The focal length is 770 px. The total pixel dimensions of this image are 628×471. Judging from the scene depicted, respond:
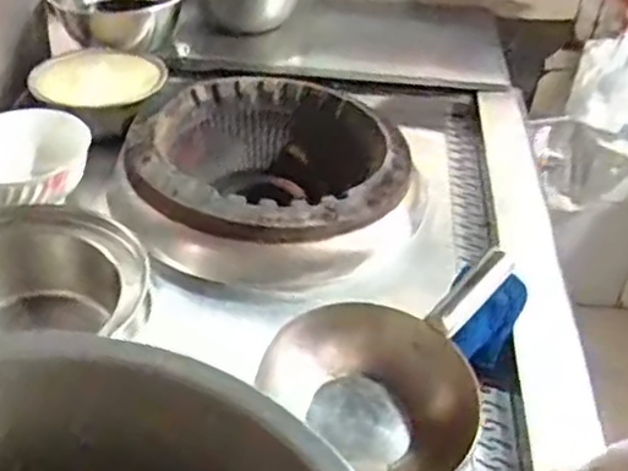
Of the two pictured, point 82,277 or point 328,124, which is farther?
point 328,124

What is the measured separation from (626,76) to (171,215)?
1249 mm

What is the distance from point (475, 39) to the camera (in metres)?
1.85

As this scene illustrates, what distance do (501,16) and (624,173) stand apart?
0.49m

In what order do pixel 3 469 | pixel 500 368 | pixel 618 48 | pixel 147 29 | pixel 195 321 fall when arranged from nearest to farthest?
pixel 3 469 → pixel 500 368 → pixel 195 321 → pixel 147 29 → pixel 618 48

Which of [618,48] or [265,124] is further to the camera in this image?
[618,48]

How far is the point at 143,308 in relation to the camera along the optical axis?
3.216ft

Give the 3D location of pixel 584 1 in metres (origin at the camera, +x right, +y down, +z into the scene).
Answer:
(0.579, -0.506, 1.774)

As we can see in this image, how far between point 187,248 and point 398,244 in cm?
30.6

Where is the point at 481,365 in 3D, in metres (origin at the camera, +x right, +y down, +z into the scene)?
(0.185, 0.146, 0.888)

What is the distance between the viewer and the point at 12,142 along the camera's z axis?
1.13 metres

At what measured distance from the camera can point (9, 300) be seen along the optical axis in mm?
975

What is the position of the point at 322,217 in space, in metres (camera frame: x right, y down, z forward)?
(0.009, -0.023, 1.004)

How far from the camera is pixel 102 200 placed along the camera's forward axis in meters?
1.21

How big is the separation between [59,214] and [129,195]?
10.9 centimetres

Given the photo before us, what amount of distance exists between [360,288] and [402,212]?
0.15 m

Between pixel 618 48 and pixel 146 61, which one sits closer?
pixel 146 61

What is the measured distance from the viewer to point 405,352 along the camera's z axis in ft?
2.50

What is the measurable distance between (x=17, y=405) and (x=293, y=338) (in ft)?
0.88

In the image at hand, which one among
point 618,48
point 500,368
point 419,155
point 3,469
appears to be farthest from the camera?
point 618,48

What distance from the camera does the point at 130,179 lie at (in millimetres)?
1058

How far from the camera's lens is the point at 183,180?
1.02 meters

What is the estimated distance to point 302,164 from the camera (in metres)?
1.36
